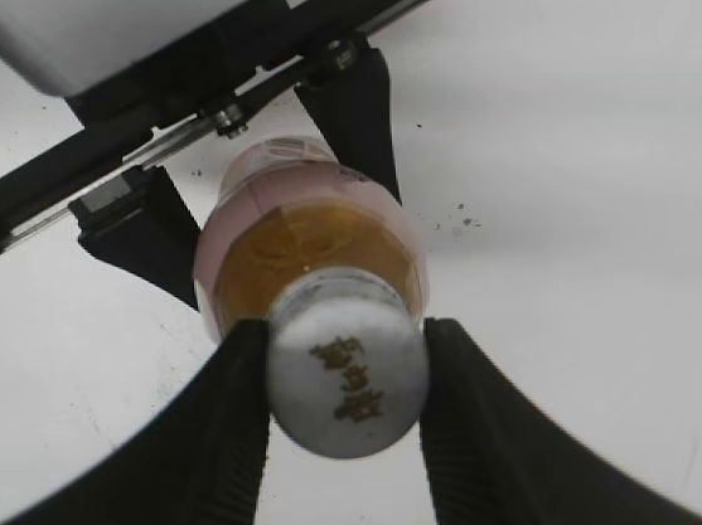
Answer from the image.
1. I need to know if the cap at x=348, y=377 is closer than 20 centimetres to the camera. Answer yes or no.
Yes.
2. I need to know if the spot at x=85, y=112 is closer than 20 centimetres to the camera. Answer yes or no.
Yes.
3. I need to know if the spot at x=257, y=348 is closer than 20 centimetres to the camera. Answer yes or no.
Yes.
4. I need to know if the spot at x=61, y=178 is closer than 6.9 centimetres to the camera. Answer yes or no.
No.
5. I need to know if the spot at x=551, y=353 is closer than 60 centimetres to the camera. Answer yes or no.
Yes.
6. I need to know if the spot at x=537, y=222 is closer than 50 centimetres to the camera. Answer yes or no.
Yes.
